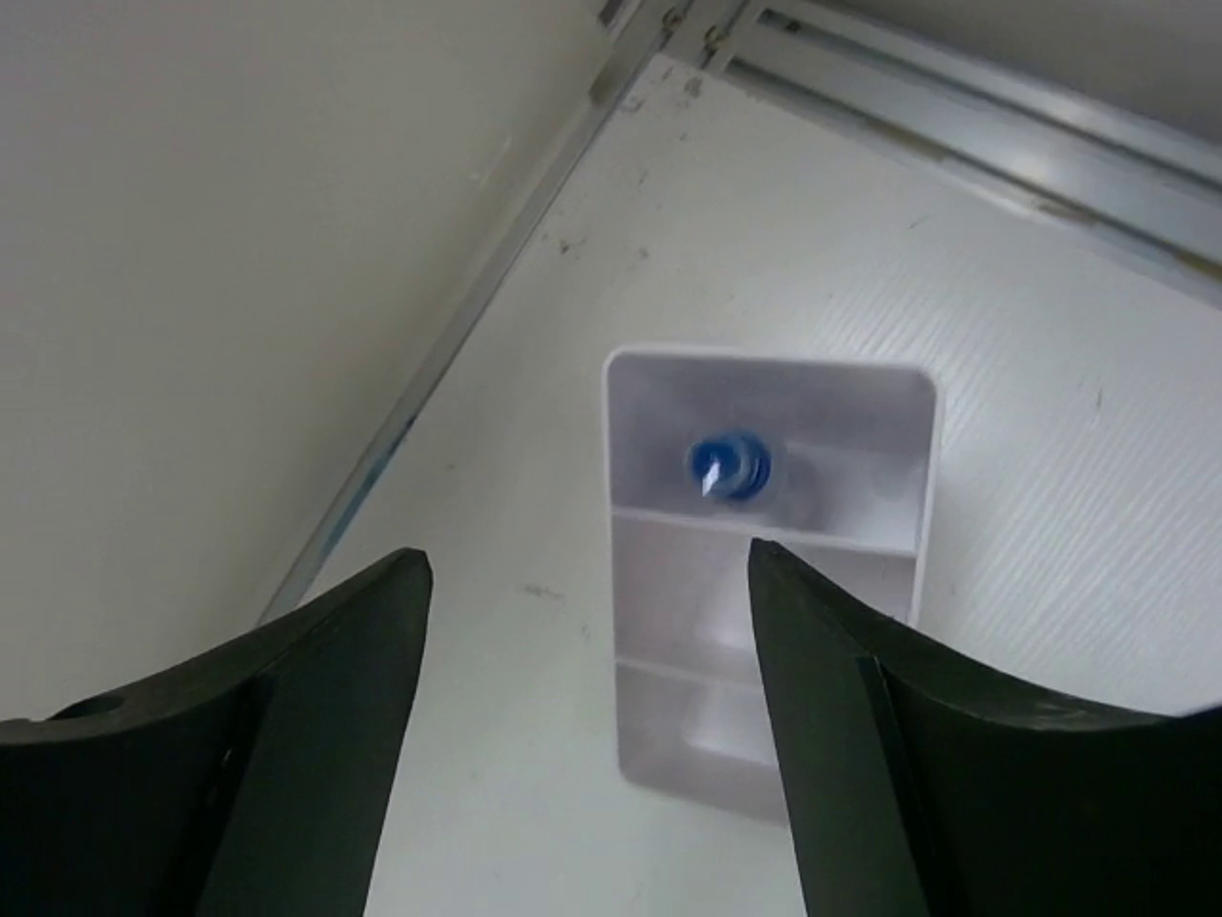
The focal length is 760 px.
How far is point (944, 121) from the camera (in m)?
0.343
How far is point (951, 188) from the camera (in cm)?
32.7
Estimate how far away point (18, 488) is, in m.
0.287
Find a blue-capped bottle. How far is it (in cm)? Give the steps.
Location: (732, 467)
Edges: (735, 430), (735, 505)
Size in the image = 505 − 430 = 75 px
Actual size ≈ 2.4 cm
Depth = focal length × actual size / size in the image = 760 × 2.4 / 75 = 24.3 cm
